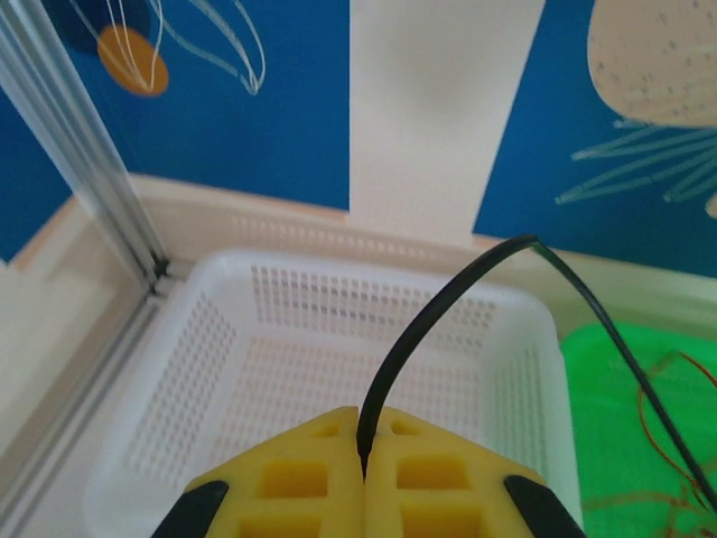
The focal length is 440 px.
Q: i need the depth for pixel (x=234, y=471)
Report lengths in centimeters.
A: Estimated at 7 cm.
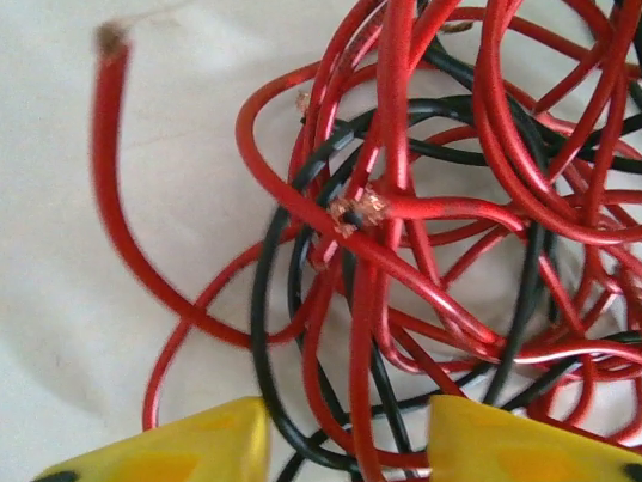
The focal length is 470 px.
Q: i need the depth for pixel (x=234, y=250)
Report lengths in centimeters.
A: Estimated at 11 cm.
